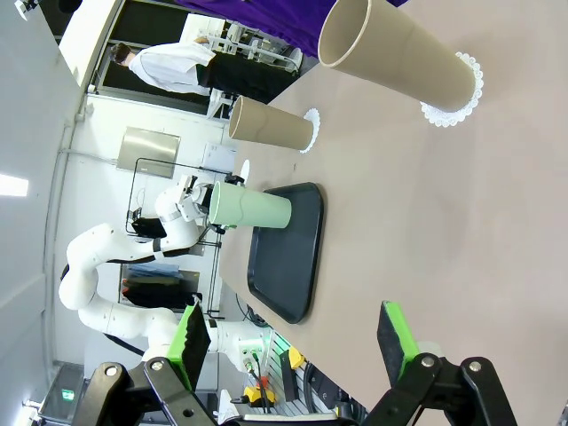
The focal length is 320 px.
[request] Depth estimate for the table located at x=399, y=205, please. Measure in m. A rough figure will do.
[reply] 0.38 m.
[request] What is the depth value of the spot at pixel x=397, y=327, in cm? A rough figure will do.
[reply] 11 cm.
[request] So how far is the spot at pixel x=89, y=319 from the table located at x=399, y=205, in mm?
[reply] 975 mm.
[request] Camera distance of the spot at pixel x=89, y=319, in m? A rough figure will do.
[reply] 0.86 m.
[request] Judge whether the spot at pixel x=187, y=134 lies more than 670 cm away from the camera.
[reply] No.
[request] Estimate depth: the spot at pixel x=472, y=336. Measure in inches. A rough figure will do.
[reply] 10 in.
